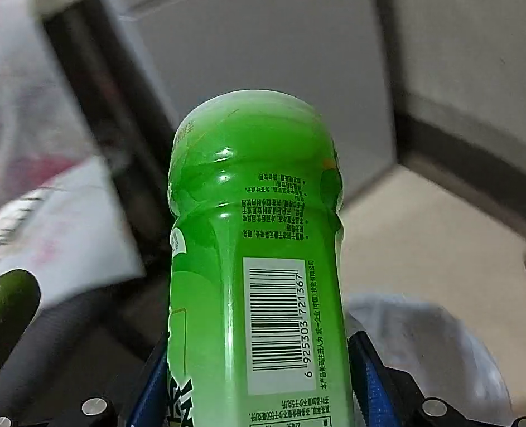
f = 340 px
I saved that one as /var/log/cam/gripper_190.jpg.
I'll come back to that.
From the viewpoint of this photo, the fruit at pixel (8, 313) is 13.1 cm away.
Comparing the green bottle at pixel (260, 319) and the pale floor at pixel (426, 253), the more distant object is the pale floor.
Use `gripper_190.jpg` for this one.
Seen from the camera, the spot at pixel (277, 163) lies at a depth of 11.5 cm.
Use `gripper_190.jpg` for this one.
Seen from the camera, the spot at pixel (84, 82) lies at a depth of 57.6 cm.
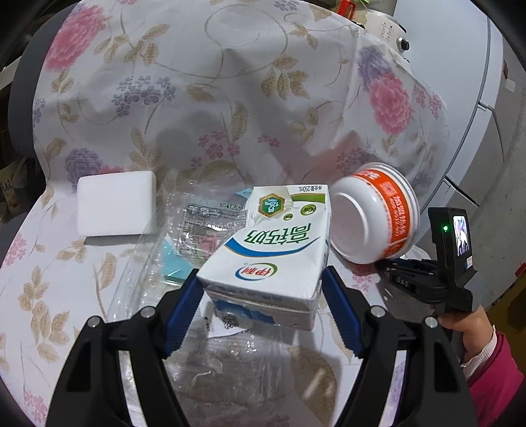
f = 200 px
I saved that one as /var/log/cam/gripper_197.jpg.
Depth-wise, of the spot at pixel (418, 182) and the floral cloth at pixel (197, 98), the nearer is the floral cloth at pixel (197, 98).
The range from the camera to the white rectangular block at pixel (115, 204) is 17.6 cm.
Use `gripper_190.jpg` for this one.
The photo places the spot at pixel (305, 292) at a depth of 9.9 cm.
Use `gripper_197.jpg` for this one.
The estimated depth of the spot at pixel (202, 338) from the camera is 13.8 cm.
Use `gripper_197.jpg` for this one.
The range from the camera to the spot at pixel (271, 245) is 11.9 cm.
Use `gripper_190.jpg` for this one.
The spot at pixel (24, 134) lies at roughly 43.2 cm from the camera.
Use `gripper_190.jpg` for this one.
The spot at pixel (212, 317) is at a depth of 9.3 cm.
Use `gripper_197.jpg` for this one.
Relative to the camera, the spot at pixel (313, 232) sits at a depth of 12.3 cm.
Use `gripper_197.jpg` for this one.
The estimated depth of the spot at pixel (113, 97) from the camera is 14.6 cm.
